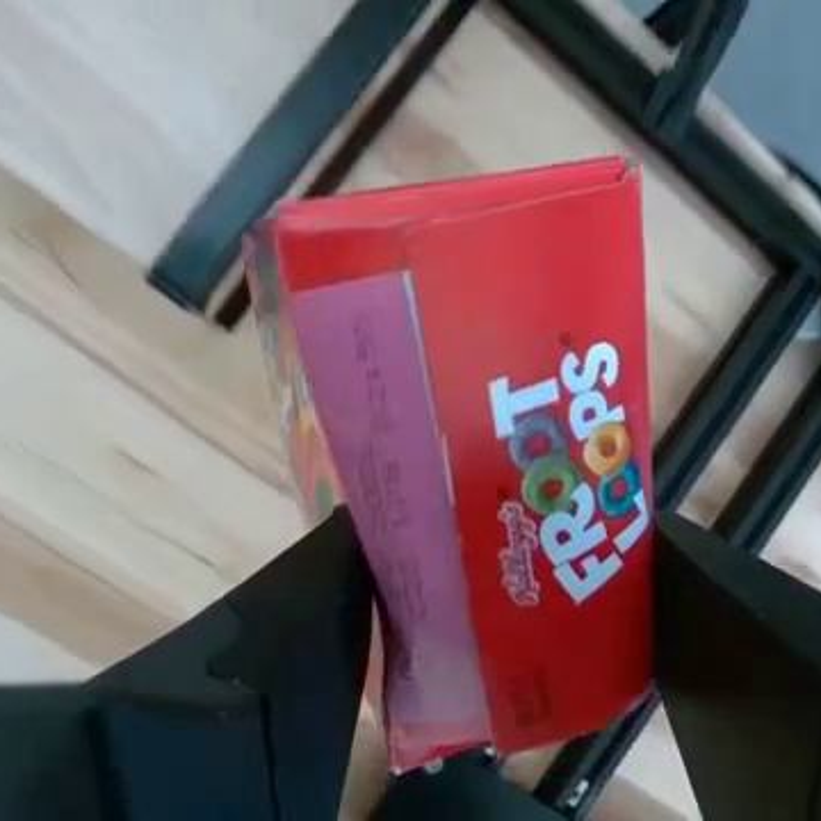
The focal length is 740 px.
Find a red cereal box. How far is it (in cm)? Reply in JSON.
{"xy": [452, 293], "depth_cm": 7.6}
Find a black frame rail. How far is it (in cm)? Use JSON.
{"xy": [648, 99], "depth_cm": 36.0}
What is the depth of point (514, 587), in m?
0.084
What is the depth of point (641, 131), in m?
0.371
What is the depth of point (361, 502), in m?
0.081
